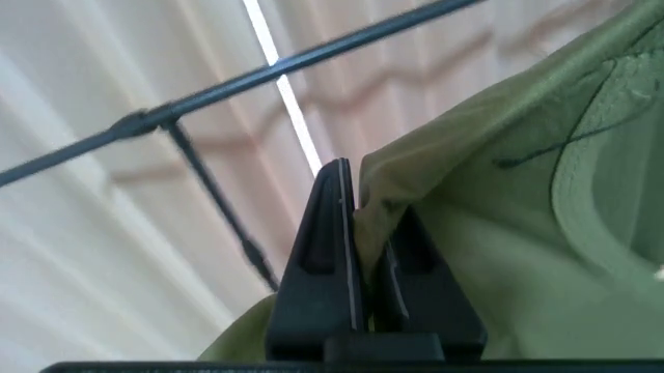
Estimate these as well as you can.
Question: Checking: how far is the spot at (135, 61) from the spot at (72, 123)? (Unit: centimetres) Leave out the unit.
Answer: 17.2

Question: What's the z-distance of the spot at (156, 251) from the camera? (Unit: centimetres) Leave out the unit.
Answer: 81.4

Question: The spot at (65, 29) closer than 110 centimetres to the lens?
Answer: Yes.

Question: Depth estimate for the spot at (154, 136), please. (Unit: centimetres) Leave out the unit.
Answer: 68.6

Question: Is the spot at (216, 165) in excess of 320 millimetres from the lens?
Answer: Yes.

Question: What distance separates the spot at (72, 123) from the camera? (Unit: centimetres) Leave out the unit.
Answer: 61.1

